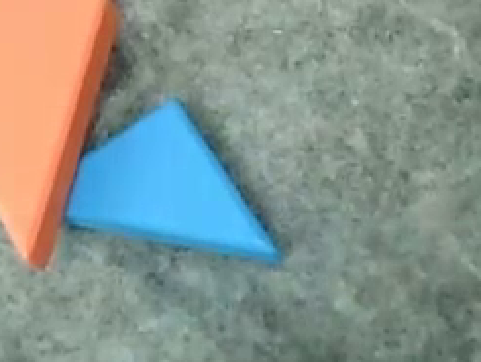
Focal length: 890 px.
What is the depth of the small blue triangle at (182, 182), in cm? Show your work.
True span ≈ 2.1 cm
Edges: (171, 242), (193, 124)
Apparent span = √((193 - 171)² + (242 - 124)²) = 120 px
Distance = focal length × true span / apparent span = 890 × 2.1 / 120 = 15.6 cm
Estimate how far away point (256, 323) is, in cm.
15.3
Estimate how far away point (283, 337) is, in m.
0.152
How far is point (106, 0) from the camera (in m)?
0.149
